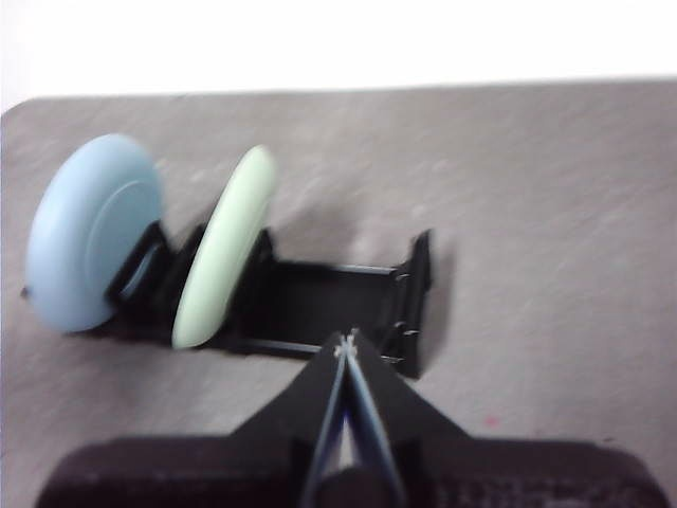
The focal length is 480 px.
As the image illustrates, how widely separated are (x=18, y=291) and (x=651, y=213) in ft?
2.468

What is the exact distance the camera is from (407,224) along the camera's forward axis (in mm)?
574

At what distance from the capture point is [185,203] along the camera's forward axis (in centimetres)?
66.5

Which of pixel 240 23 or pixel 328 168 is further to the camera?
pixel 240 23

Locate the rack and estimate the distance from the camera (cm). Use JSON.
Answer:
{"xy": [329, 302], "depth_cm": 50.8}

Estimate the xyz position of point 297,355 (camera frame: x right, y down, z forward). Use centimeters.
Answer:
(-4.8, 10.1, 46.6)

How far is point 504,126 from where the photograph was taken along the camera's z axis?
26.25 inches

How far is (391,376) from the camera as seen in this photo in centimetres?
10.2

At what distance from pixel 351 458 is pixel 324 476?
27.5 cm

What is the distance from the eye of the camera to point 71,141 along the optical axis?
0.820 m

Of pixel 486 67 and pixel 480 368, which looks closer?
pixel 480 368

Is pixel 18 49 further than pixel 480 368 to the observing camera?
Yes

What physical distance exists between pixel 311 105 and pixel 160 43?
287mm

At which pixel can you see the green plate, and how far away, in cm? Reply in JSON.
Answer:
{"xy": [224, 243], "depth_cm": 36.1}

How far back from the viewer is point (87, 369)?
50.3 cm

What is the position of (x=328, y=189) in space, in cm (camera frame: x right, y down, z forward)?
(-2.5, -8.4, 63.8)

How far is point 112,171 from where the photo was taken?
0.437 meters

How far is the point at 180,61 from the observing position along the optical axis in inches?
32.91

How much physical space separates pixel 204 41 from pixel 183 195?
29.6 centimetres
